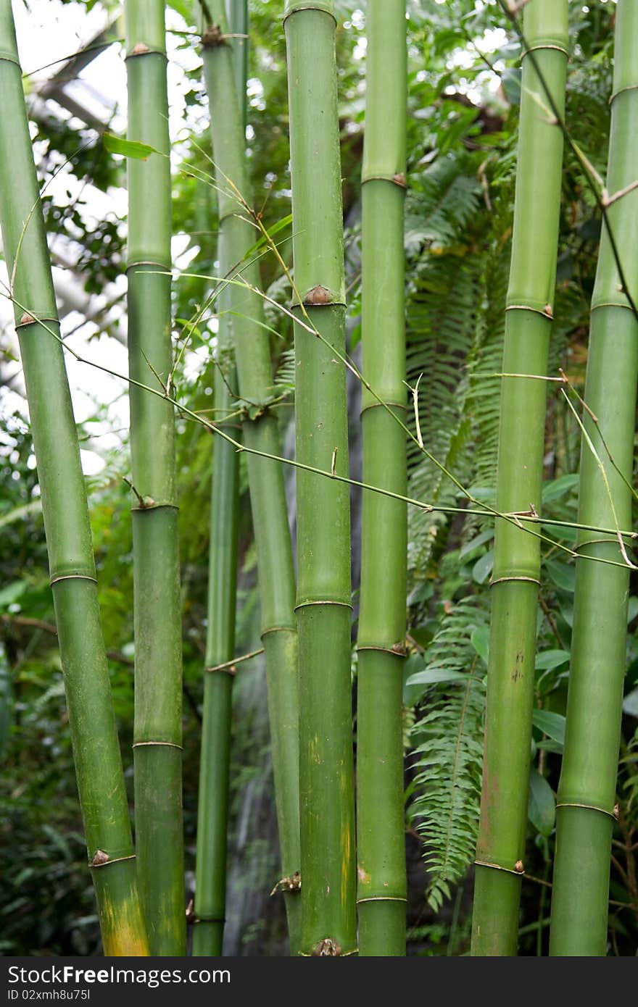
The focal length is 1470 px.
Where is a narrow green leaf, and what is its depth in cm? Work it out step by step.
Position in the image: (434, 677)
Opposite edges: (406, 681), (465, 674)
Span in the image = sqrt((465 - 406)^2 + (681 - 674)^2) = 59 px
Real span ≈ 7.2 cm
Depth = focal length * real span / span in the image = 1470 * 7.2 / 59 = 179.4 cm
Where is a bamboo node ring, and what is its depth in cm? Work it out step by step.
Position in the image: (589, 808)
Opposite edges: (557, 802), (618, 813)
Span in the image = sqrt((618 - 557)^2 + (813 - 802)^2) = 62 px
Real span ≈ 6.3 cm
Depth = focal length * real span / span in the image = 1470 * 6.3 / 62 = 149.4 cm
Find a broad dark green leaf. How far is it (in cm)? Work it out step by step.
Position in the image: (540, 803)
Opposite edges: (533, 766), (547, 835)
Span in the image = sqrt((547 - 533)^2 + (835 - 766)^2) = 70 px
Real span ≈ 8.5 cm
Depth = focal length * real span / span in the image = 1470 * 8.5 / 70 = 178.5 cm
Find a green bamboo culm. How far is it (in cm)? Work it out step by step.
Position in the image: (217, 682)
Opposite edges: (208, 954), (228, 324)
Span in the image = sqrt((228 - 208)^2 + (954 - 324)^2) = 630 px
Real span ≈ 81.3 cm
Depth = focal length * real span / span in the image = 1470 * 81.3 / 630 = 189.7 cm
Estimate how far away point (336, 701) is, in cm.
148.6
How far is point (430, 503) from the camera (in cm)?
213.9
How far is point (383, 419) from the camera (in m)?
1.562
